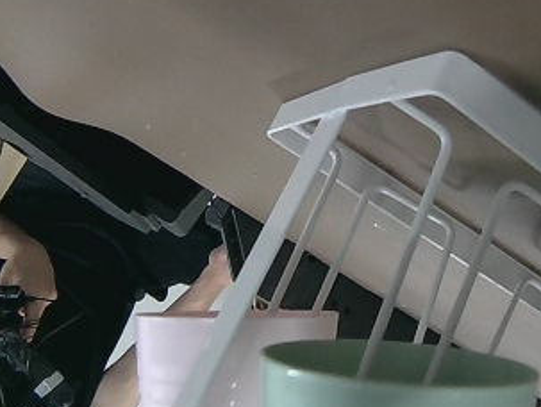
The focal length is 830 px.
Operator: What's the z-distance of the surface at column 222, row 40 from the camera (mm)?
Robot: Approximately 309mm.
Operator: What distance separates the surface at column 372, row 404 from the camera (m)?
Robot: It's roughly 0.190m from the lens.
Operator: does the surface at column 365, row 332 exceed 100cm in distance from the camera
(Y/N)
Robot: N
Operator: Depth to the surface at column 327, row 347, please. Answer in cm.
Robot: About 25.3cm.
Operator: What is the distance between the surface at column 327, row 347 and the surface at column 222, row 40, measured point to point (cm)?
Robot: Roughly 12.3cm.
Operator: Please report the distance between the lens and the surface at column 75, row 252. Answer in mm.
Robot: It's 1656mm away.
